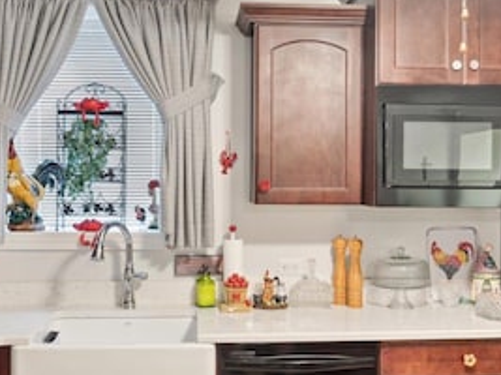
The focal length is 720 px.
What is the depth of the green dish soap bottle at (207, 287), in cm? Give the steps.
Opposite edges: (205, 265), (204, 308)
Real size: about 18.9 cm
Size in pixels = sqrt((205 - 204)^2 + (308 - 265)^2) = 43 px
Distance = focal length * real size / size in pixels = 720 * 18.9 / 43 = 316.5 cm
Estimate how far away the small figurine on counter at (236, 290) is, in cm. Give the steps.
Opposite edges: (236, 272), (236, 311)
Real size: about 16.7 cm
Size in pixels = 311 - 272 = 39 px
Distance = focal length * real size / size in pixels = 720 * 16.7 / 39 = 308.3 cm
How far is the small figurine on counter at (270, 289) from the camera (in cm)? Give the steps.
Opposite edges: (268, 270), (268, 309)
Real size: about 16.8 cm
Size in pixels = 309 - 270 = 39 px
Distance = focal length * real size / size in pixels = 720 * 16.8 / 39 = 310.2 cm
